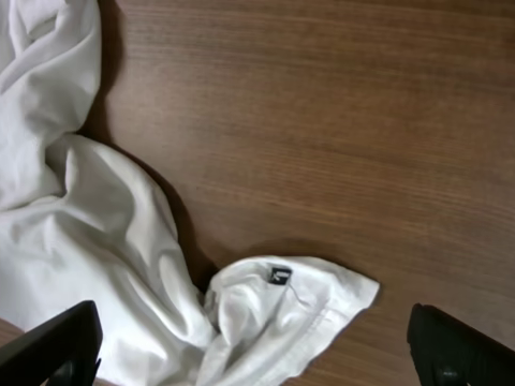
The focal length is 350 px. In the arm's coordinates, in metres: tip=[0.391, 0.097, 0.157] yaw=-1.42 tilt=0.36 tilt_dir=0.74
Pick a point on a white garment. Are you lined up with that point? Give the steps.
White garment: pixel (48, 231)
Going straight down, the gripper lands at: (309, 210)
Offset right in the image ~ -0.193 m
Offset up in the image ~ -0.018 m
Image right, in the arm's axes = (cos(yaw), sin(yaw)) = (cos(-1.42), sin(-1.42)) = (0.150, -0.989)
Image up, in the arm's axes = (-sin(yaw), cos(yaw)) = (0.989, 0.150)
Move = offset right * image right + offset up * image up = -0.193 * (0.150, -0.989) + (-0.018) * (0.989, 0.150) = (-0.047, 0.188) m
Goal = tip + move = (0.391, 0.097) + (-0.047, 0.188) = (0.344, 0.285) m
Distance to move = sqrt((-0.047)**2 + 0.188**2) = 0.194 m
Lined up (within 0.02 m)? 0.194 >= 0.02, so no
